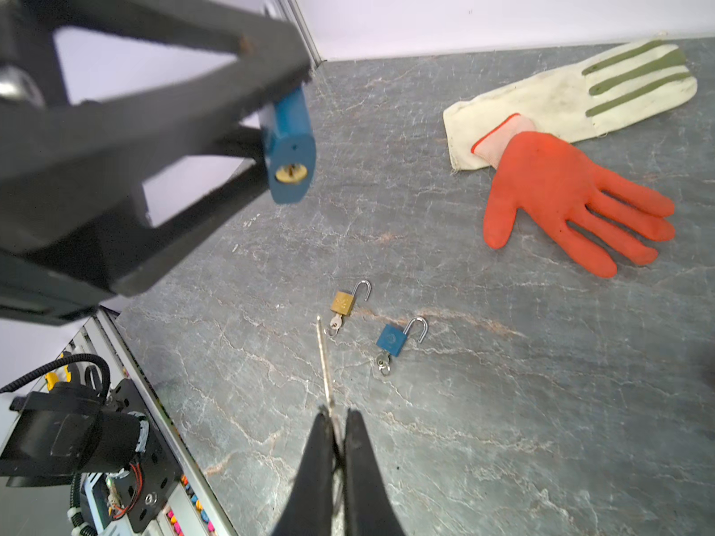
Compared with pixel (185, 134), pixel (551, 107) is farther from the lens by 32.5cm.
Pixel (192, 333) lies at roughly 45.1cm from the camera.
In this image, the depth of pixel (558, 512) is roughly 23.5cm.
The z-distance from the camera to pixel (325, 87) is 65.6cm.
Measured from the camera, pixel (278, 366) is 37.1cm away.
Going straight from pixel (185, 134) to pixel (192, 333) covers 46.1cm.
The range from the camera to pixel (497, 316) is 31.1cm.
